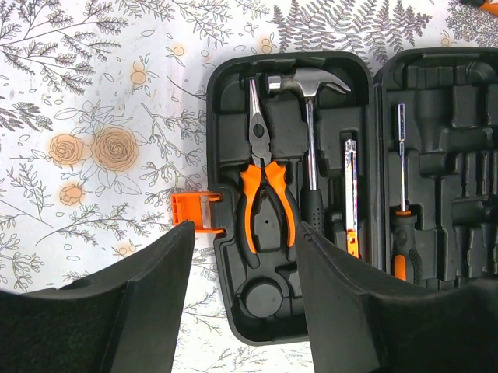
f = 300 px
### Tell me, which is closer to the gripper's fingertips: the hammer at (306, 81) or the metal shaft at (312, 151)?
the metal shaft

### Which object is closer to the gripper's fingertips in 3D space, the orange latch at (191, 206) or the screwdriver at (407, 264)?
the orange latch

